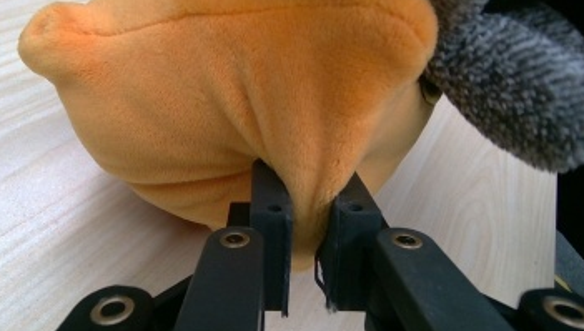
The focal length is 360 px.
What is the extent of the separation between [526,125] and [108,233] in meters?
0.15

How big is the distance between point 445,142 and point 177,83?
0.817 feet

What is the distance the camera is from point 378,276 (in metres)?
0.07

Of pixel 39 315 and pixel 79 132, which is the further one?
pixel 39 315

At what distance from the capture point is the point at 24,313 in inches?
4.56

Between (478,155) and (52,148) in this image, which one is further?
(478,155)

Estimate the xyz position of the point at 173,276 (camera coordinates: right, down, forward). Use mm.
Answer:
(-48, 46, 145)

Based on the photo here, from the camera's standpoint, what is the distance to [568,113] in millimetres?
84

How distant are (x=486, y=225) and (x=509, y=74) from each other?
0.19 meters

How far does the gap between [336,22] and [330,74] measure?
0.01 m

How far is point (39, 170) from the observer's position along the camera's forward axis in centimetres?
14.5

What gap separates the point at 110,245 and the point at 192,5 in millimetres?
101

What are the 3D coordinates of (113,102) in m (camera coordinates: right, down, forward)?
(-0.044, -0.015, 0.085)

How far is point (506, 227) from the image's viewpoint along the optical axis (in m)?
0.26

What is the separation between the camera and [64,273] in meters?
0.13

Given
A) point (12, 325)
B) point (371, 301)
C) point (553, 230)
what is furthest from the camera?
point (553, 230)

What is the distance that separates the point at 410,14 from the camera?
6.8 cm

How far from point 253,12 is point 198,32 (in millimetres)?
16

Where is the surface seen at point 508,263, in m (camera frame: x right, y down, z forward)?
(0.138, 0.063, 0.239)

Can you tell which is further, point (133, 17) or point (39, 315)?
point (39, 315)

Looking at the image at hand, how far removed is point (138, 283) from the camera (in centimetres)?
13.7

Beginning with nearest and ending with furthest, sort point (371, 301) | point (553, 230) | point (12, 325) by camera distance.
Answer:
point (371, 301)
point (12, 325)
point (553, 230)

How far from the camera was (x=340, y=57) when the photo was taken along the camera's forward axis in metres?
0.09
